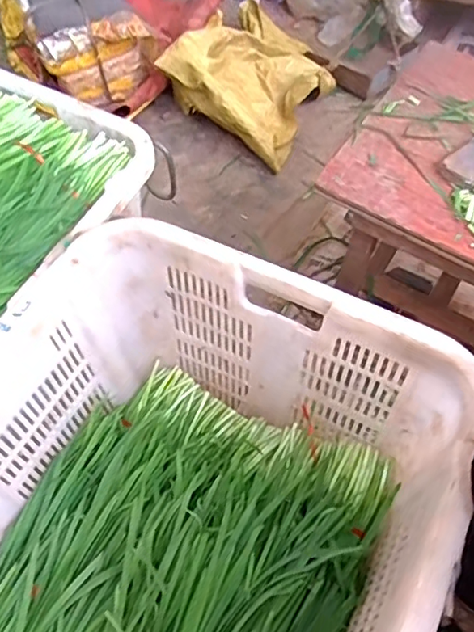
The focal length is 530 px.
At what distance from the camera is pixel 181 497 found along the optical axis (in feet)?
2.094

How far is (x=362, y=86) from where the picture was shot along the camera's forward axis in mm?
1555

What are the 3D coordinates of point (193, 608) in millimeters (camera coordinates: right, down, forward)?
(-45, 302, 535)

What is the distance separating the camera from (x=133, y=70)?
138.2 cm

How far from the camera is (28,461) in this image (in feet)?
2.119

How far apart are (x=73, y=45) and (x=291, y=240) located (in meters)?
0.694

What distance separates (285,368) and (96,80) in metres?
1.017

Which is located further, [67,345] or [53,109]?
[53,109]

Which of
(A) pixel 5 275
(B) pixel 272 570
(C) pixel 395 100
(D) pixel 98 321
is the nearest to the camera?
(B) pixel 272 570

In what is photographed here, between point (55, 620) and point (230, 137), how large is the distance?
116.4 centimetres

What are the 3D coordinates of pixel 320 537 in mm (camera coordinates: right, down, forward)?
(91, 242, 570)

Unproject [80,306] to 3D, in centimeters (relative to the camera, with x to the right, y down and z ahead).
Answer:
(-18.4, -1.0, 62.8)

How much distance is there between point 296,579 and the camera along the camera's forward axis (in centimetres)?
53.2

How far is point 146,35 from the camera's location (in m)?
1.302

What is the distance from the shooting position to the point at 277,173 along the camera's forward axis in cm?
133.5

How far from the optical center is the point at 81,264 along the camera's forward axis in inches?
23.82

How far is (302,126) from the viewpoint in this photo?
144.3cm

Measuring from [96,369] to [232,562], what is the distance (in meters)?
0.305

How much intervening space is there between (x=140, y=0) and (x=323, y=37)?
617mm

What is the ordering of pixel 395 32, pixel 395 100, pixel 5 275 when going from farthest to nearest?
pixel 395 32
pixel 395 100
pixel 5 275

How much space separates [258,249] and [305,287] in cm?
63.5

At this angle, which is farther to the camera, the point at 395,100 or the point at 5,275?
the point at 395,100

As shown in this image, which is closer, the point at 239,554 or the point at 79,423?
the point at 239,554
